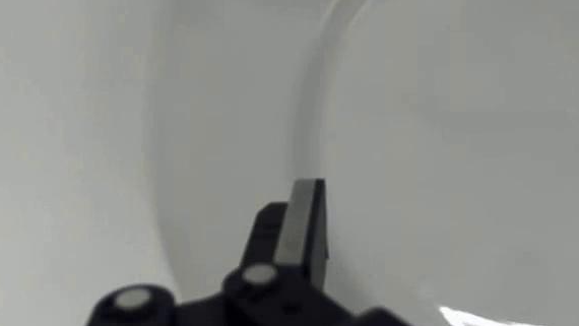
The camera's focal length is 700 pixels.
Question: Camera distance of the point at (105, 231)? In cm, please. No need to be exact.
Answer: Measured from the camera, the point at (105, 231) is 24 cm away.

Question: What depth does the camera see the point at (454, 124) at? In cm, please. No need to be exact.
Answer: The distance from the camera to the point at (454, 124) is 21 cm.

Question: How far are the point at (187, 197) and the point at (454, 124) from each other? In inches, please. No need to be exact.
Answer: The Euclidean distance from the point at (187, 197) to the point at (454, 124) measures 4 in.

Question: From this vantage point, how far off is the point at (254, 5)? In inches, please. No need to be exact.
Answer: The estimated depth of the point at (254, 5) from the camera is 8 in.

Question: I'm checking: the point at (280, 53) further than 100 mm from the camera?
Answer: yes

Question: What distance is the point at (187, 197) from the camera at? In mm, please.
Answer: Seen from the camera, the point at (187, 197) lies at a depth of 234 mm.

